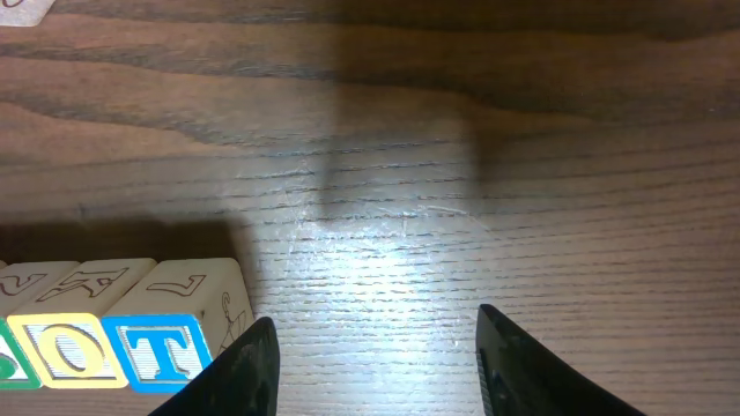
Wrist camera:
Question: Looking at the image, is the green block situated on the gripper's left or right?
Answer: left

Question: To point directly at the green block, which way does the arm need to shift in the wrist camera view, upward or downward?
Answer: down

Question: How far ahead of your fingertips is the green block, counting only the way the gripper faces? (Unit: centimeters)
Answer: 1.3 centimetres

